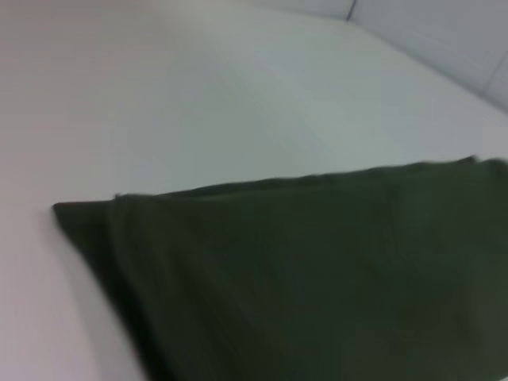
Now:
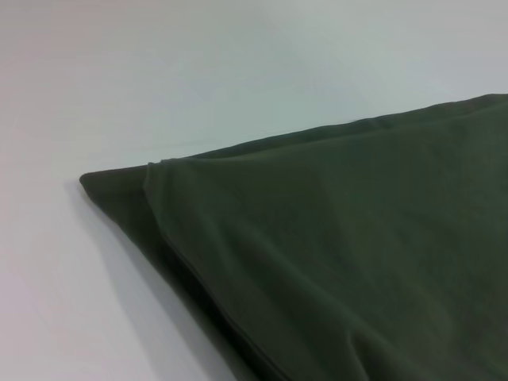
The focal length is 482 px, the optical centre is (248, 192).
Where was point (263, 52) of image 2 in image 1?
[229, 109]
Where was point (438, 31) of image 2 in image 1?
[384, 98]
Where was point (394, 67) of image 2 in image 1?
[345, 128]
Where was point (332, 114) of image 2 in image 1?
[289, 166]
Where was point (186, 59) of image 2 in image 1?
[159, 111]
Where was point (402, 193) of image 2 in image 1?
[348, 237]
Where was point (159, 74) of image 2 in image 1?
[133, 123]
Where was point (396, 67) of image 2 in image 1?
[346, 128]
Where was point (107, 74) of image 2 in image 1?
[85, 121]
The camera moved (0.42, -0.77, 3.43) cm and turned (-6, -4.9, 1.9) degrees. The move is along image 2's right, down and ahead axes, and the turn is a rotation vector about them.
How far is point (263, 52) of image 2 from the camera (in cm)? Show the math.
Match in image 1: (229, 109)
Lens distortion: small
Without the rotation = (229, 109) rotated by (6, 4.9, -1.9) degrees = (267, 56)
Shift in x = 267 - 263 = 4 px, too small to triangulate
Depth by eye: about 45.8 cm
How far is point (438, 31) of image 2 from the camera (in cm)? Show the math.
Match in image 1: (384, 98)
Lens distortion: small
Without the rotation = (384, 98) rotated by (6, 4.9, -1.9) degrees = (430, 35)
Shift in x = 430 - 438 = -8 px, too small to triangulate
Depth by eye: about 60.7 cm
